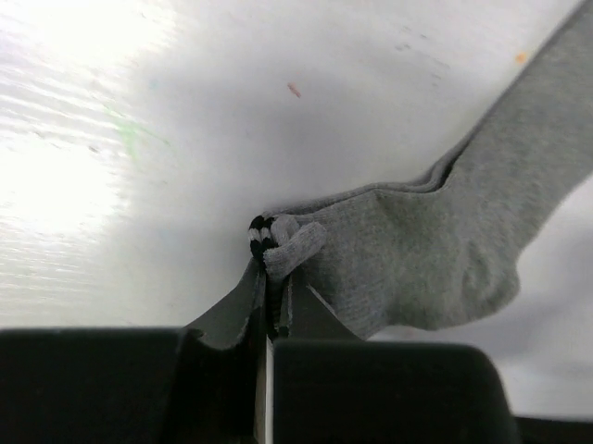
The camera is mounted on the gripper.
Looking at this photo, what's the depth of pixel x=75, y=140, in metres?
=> approximately 0.127 metres
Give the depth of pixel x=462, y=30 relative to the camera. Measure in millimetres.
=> approximately 150 millimetres
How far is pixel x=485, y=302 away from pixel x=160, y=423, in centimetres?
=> approximately 22.0 centimetres
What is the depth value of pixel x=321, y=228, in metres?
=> approximately 0.153 metres
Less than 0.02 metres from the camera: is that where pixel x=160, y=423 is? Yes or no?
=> no
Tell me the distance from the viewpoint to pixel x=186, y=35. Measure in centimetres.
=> approximately 12.4 centimetres
